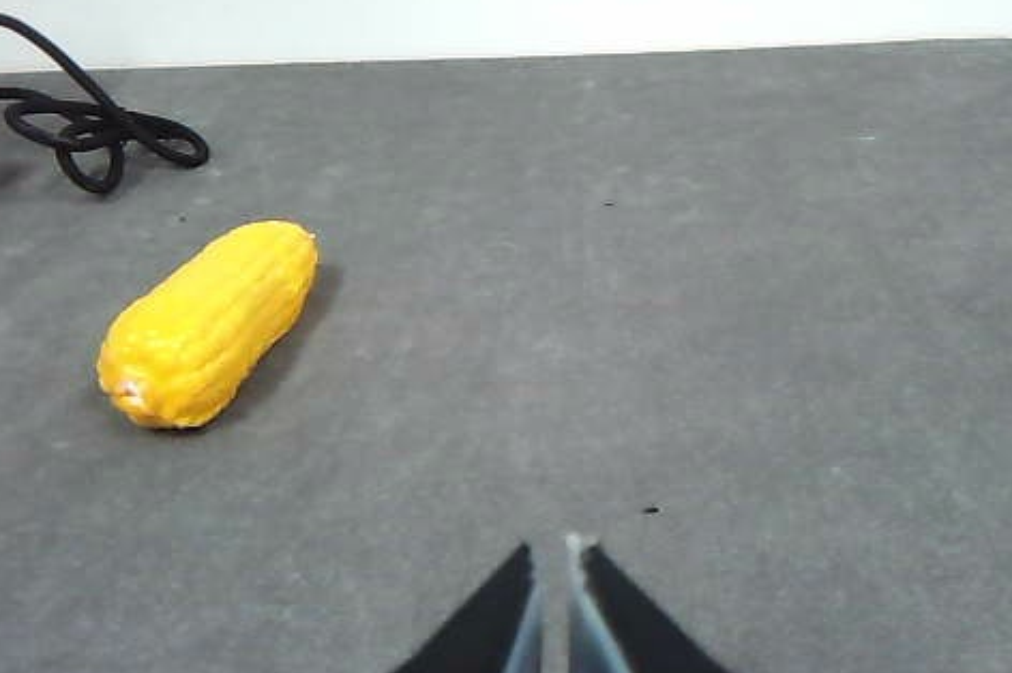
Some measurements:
Compute the depth of the yellow corn cob in camera coordinates. Measure in m. Number only.

0.330

I need the width of the yellow corn cob. Measure in m. Number only.

0.044

